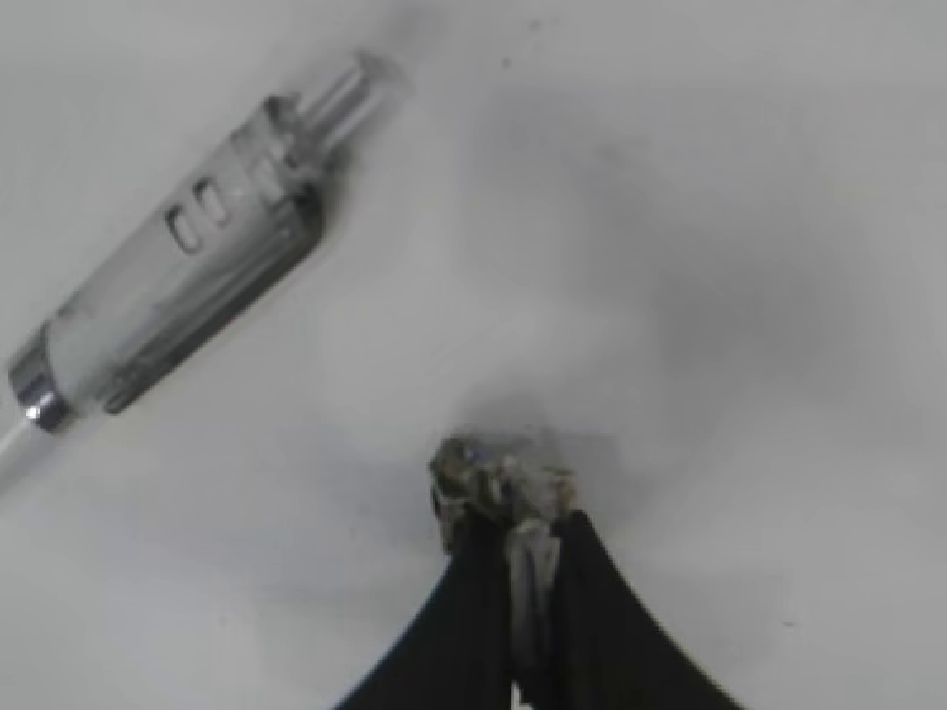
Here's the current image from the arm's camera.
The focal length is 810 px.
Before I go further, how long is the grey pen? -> about 6.5 cm
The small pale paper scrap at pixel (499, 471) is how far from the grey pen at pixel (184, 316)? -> about 4.6 cm
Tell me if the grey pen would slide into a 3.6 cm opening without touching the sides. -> yes
